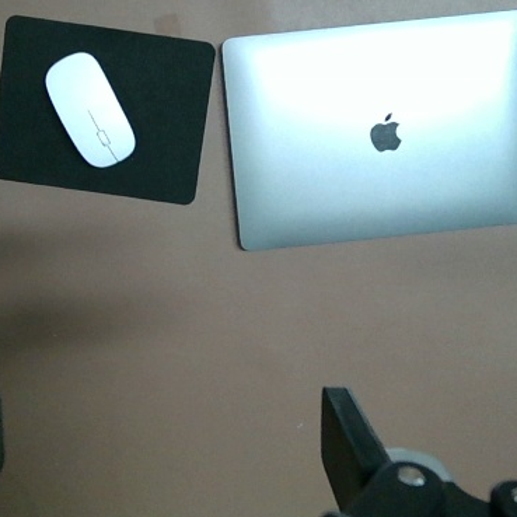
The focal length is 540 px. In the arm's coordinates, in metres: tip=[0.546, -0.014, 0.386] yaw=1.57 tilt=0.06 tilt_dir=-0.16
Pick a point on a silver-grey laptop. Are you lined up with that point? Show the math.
Silver-grey laptop: pixel (393, 128)
Where the gripper would land: (192, 202)
Gap right in the image ~ 0.199 m
Gap up in the image ~ 0.072 m
Image right, in the arm's axes = (cos(yaw), sin(yaw)) = (cos(1.57), sin(1.57)) = (0.001, 1.000)
Image up, in the arm's axes = (-sin(yaw), cos(yaw)) = (-1.000, 0.001)
Move = gap right * image right + gap up * image up = 0.199 * (0.001, 1.000) + 0.072 * (-1.000, 0.001) = (-0.072, 0.199) m
Goal = tip + move = (0.546, -0.014) + (-0.072, 0.199) = (0.474, 0.185) m
Distance to move = sqrt((-0.072)**2 + 0.199**2) = 0.212 m
Lined up (within 0.02 m)? 0.212 >= 0.02, so no
